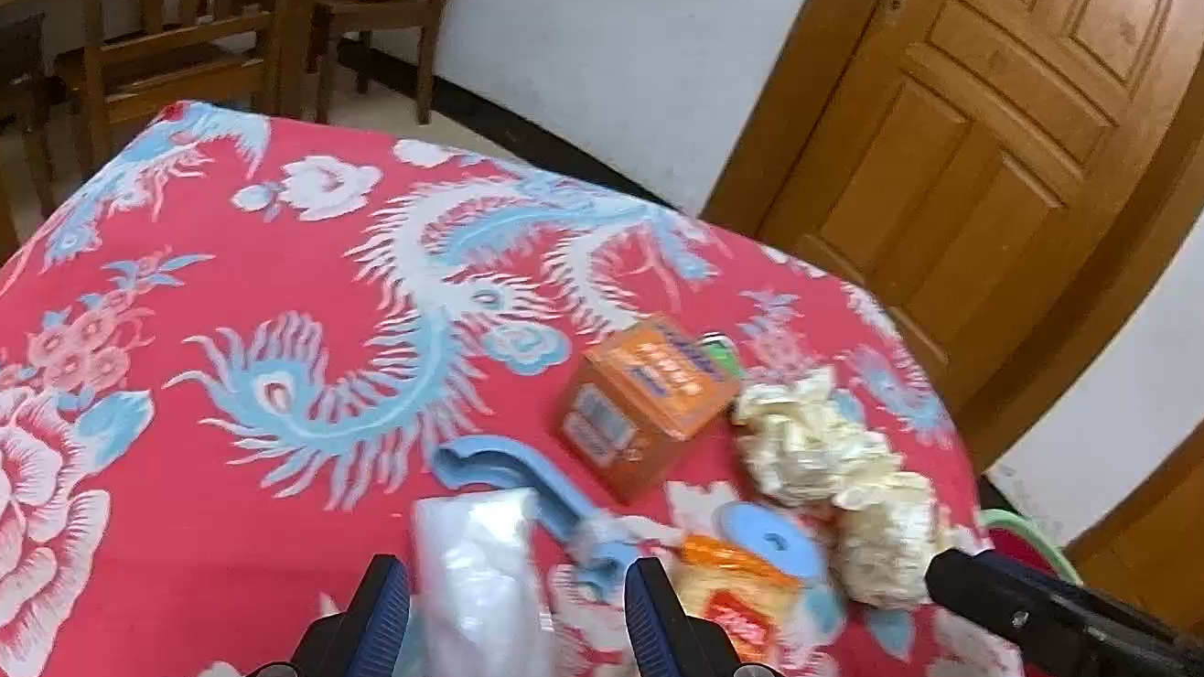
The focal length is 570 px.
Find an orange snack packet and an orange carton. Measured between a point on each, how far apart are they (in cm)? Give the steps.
Orange snack packet: pixel (725, 584), depth ≈ 17.0 cm
Orange carton: pixel (643, 394), depth ≈ 17.8 cm
Difference across the image ≈ 6.7 cm
Depth difference = 17.8 - 17.0 = 0.8 cm
Distance = √(difference across the image² + depth difference²) = √(6.7² + 0.8²) = 6.7 cm
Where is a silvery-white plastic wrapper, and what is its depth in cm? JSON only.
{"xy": [486, 621], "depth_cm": 13.5}
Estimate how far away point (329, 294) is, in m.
0.234
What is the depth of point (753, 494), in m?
0.224
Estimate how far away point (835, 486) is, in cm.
19.9
